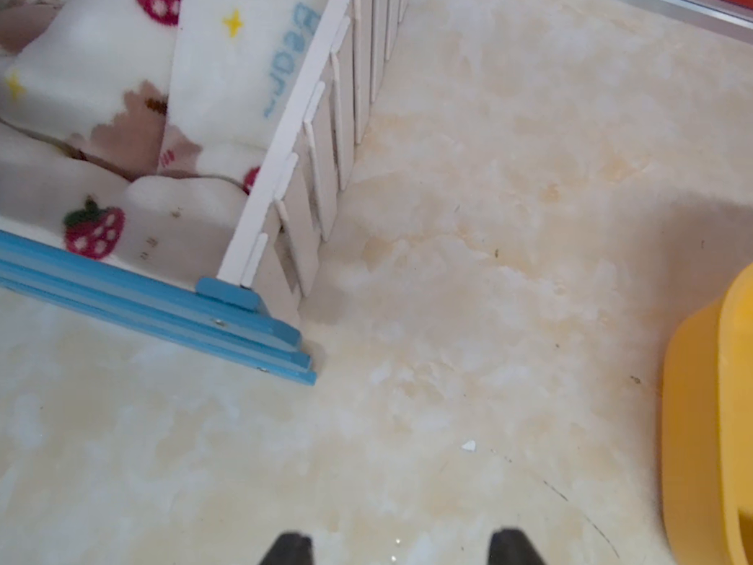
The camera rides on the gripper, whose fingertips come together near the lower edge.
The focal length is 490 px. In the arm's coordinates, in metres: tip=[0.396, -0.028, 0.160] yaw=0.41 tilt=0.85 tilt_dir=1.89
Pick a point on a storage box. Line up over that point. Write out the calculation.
Storage box: at (699, 457)
Going straight down, the gripper lands at: (363, 518)
Error right in the image: about 0.142 m
Error up in the image: about 0.025 m
Image right, in the arm's axes = (cos(yaw), sin(yaw)) = (cos(0.41), sin(0.41)) = (0.917, 0.399)
Image up, in the arm's axes = (-sin(yaw), cos(yaw)) = (-0.399, 0.917)
Move = error right * image right + error up * image up = 0.142 * (0.917, 0.399) + 0.025 * (-0.399, 0.917) = (0.120, 0.080) m
Target = tip + move = (0.396, -0.028) + (0.120, 0.080) = (0.516, 0.052) m
Length of the move = sqrt(0.120^2 + 0.080^2) = 0.144 m
Lined up before moving (within 0.02 m)? 0.144 >= 0.02, so no
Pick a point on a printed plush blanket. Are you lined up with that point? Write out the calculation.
Printed plush blanket: at (145, 44)
Going straight down, the gripper lands at: (363, 518)
Error right in the image: about -0.113 m
Error up in the image: about 0.200 m
Image right, in the arm's axes = (cos(yaw), sin(yaw)) = (cos(0.41), sin(0.41)) = (0.917, 0.399)
Image up, in the arm's axes = (-sin(yaw), cos(yaw)) = (-0.399, 0.917)
Move = error right * image right + error up * image up = -0.113 * (0.917, 0.399) + 0.200 * (-0.399, 0.917) = (-0.183, 0.138) m
Target = tip + move = (0.396, -0.028) + (-0.183, 0.138) = (0.213, 0.110) m
Length of the move = sqrt((-0.183)^2 + 0.138^2) = 0.229 m
Lined up (within 0.02 m)? 0.229 >= 0.02, so no
